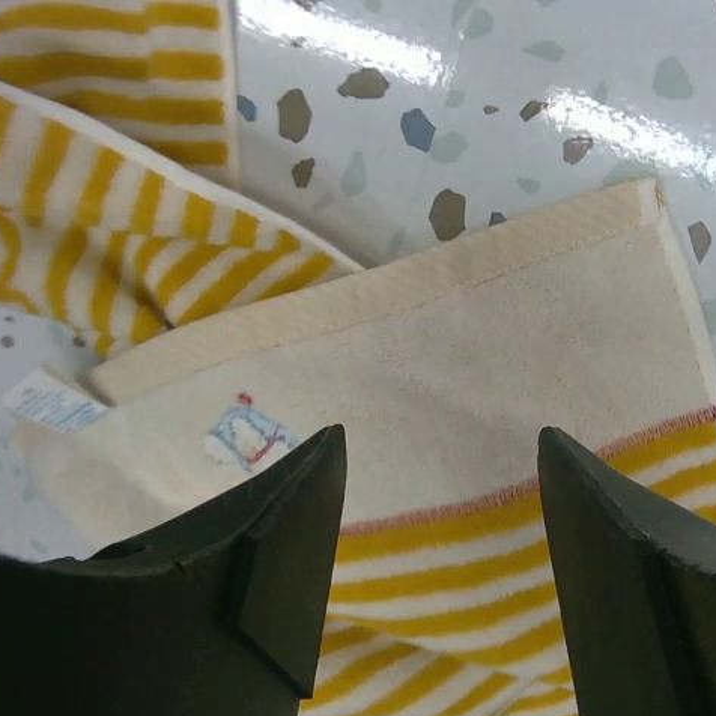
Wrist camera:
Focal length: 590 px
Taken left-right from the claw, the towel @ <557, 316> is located 1.7 inches right.
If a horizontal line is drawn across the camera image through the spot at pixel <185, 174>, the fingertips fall below it.
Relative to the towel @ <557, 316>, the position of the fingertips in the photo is lower.
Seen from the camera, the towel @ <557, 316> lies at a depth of 8.8 inches.
